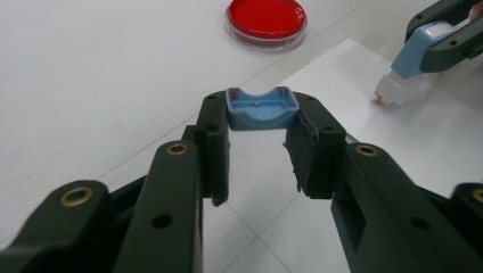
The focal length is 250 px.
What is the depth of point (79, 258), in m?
0.047
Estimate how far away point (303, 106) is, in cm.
8.8
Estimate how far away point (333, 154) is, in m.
0.078
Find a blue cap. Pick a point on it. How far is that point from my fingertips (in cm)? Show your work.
Where the fingertips would meet: at (252, 125), depth ≈ 10.8 cm
Blue cap: at (262, 107), depth ≈ 8.5 cm
Forward = object depth - fingertip depth = 8.5 - 10.8 = -2.3 cm
Right of the fingertips ≈ 0.2 cm
Down from the fingertips ≈ -0.5 cm
Total distance = √(forward² + right² + down²) = √((-2.3)² + 0.2² + (-0.5)²) = 2.4 cm
